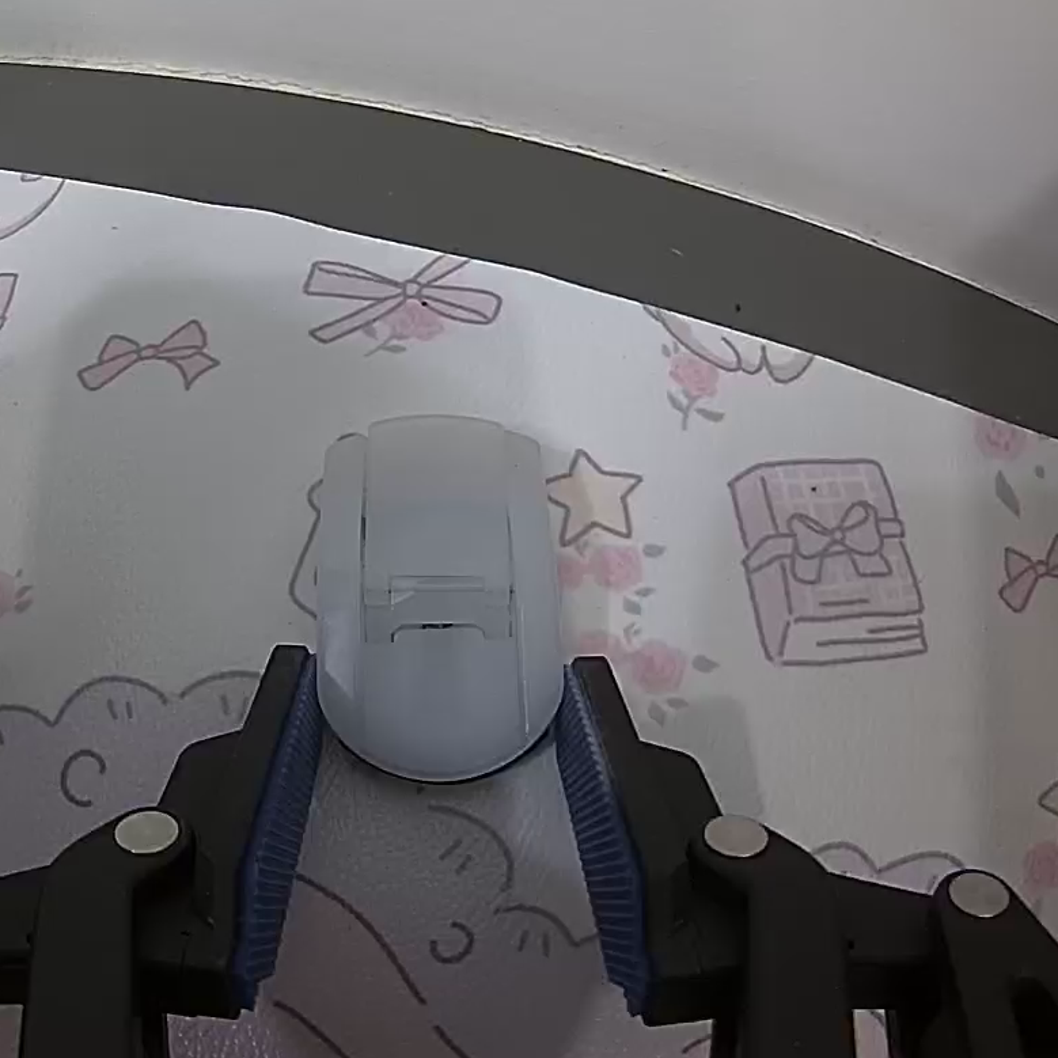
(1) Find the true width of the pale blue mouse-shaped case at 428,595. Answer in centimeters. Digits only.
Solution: 4
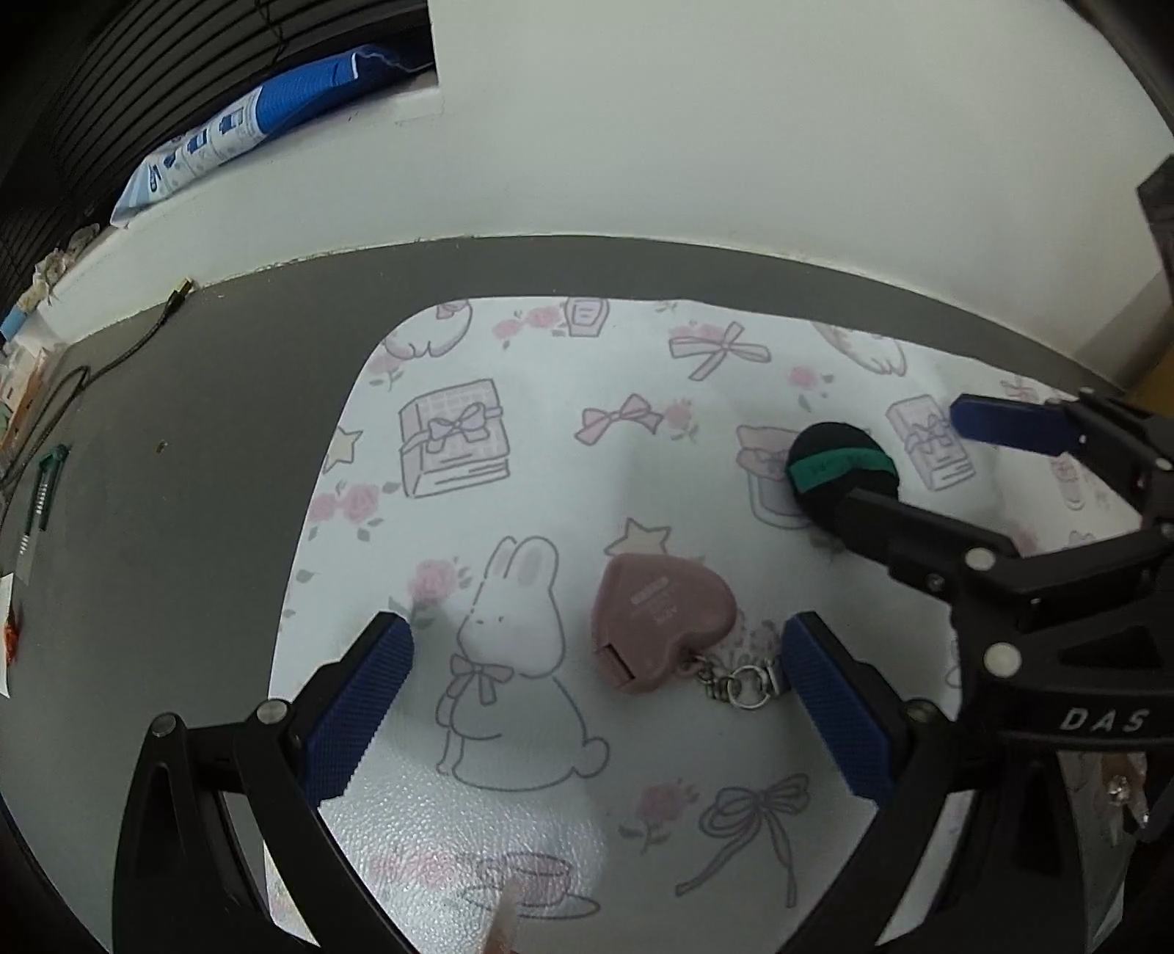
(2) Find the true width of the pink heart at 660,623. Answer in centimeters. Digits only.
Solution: 3
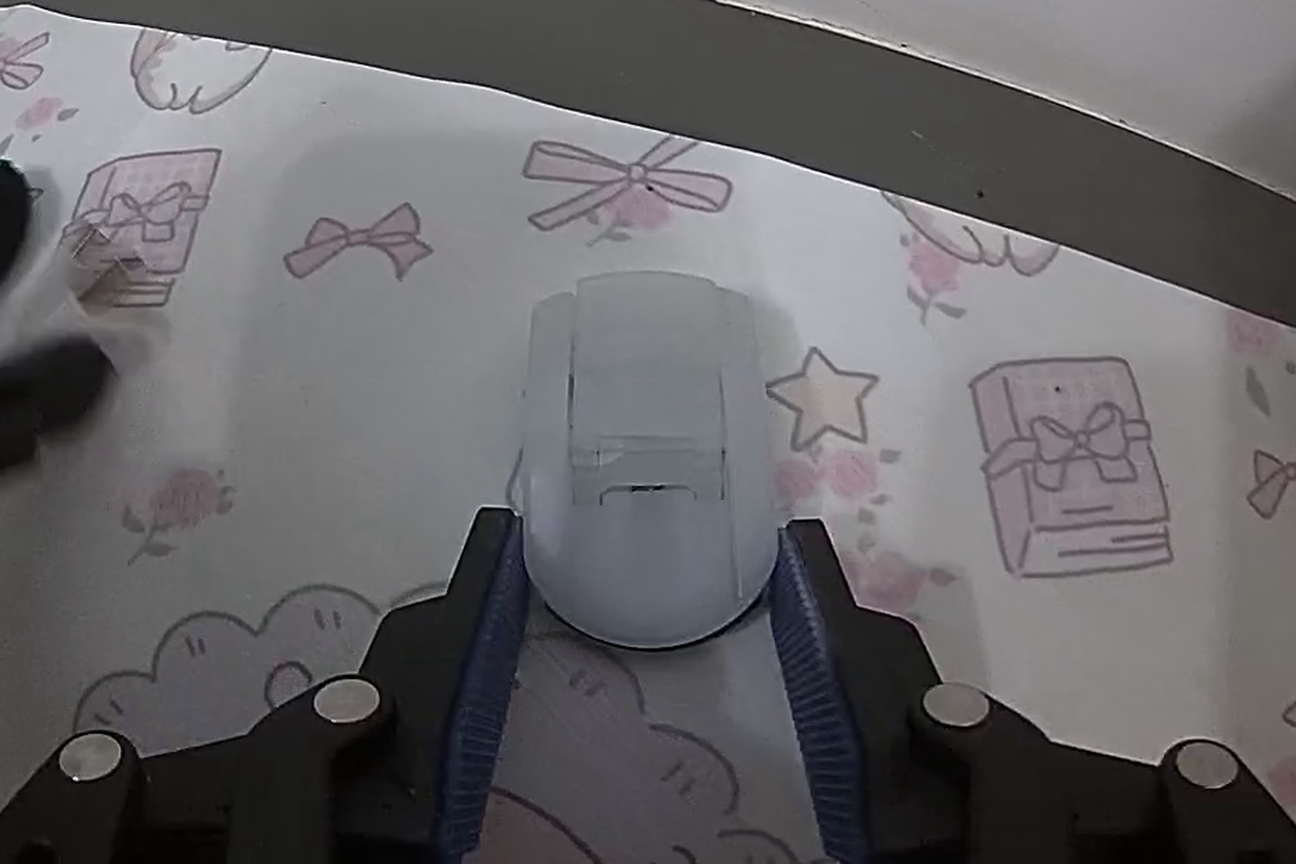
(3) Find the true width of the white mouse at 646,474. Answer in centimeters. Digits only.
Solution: 4
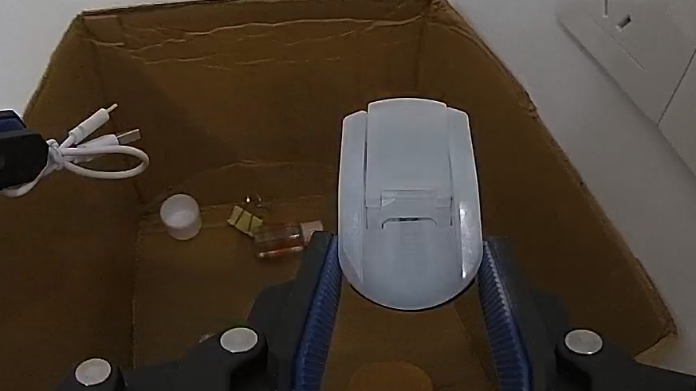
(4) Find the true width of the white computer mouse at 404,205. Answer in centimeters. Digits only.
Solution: 4
